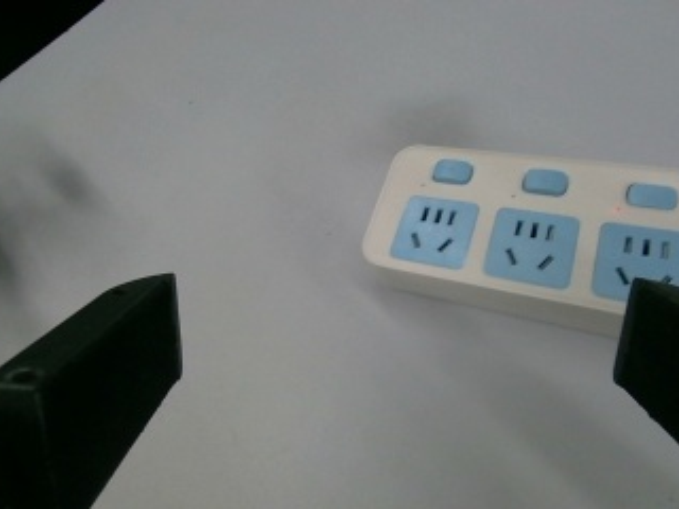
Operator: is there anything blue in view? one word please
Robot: yes
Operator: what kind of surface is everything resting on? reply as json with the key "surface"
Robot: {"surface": "plain light grey surface"}
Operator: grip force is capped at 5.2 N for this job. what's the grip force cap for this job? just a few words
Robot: 5.2 N
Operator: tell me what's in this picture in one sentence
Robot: a white power strip with blue sockets and switches lies on a plain pale surface, with black gripper fingers showing at the edges.
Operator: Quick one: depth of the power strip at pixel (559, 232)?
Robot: ~0.190 m
